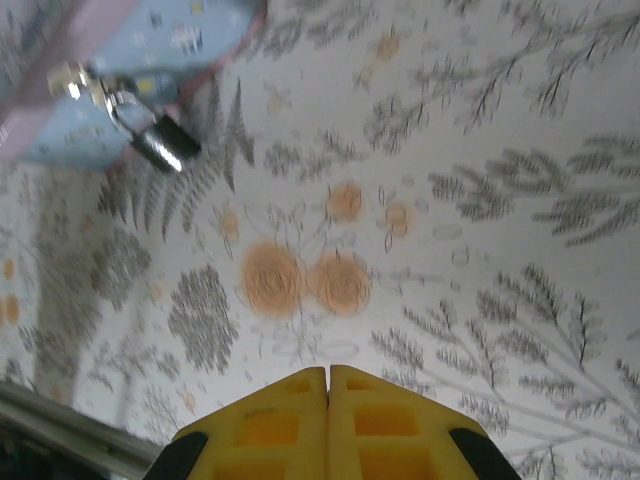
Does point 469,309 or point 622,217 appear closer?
point 622,217

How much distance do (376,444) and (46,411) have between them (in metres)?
0.40

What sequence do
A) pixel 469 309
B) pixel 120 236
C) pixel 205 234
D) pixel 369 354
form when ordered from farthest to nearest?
pixel 120 236
pixel 205 234
pixel 369 354
pixel 469 309

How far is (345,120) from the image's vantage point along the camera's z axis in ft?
0.59

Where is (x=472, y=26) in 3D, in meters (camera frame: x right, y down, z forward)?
(0.058, -0.083, 0.150)

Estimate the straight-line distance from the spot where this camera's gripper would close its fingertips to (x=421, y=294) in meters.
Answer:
0.08

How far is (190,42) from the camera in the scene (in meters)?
0.20

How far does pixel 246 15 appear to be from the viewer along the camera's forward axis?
0.20 m

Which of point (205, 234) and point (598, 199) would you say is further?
point (205, 234)

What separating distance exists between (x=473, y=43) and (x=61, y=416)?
40.3 centimetres

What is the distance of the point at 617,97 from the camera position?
0.417ft

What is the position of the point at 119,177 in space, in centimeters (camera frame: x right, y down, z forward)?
(-14.4, -4.4, 27.4)

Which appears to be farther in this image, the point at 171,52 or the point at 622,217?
the point at 171,52

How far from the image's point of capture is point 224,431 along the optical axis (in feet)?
0.21

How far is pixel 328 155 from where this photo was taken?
185 millimetres

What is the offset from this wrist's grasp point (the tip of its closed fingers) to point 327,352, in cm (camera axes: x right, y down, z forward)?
(0.1, 1.8, 9.4)

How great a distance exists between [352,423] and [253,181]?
16.1 centimetres

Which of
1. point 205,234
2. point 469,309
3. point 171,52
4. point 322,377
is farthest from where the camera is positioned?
point 205,234

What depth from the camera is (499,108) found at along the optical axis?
146 millimetres

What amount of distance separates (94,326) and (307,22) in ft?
0.86

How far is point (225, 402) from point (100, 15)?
0.659 ft

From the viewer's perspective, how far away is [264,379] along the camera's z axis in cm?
20.8

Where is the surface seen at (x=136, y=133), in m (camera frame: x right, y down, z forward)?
(-0.105, -0.060, 0.219)

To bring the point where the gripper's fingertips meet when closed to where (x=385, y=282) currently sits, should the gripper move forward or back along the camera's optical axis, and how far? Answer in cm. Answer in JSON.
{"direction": "forward", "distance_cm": 7.8}

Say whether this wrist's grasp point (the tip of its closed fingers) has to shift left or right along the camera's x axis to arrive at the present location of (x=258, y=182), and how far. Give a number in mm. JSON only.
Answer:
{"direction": "left", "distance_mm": 35}

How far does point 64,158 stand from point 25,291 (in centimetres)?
18.9

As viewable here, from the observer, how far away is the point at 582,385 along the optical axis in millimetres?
133
